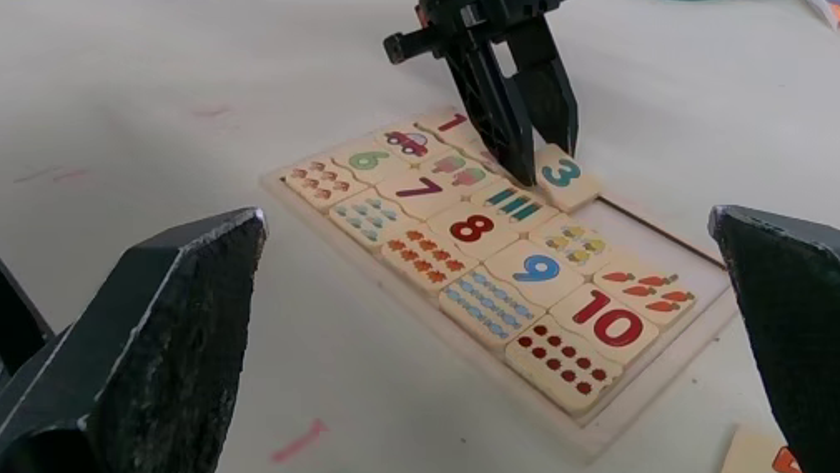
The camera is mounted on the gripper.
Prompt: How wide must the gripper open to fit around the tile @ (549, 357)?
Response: 35 mm

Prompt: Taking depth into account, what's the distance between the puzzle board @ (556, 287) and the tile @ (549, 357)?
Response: 37 mm

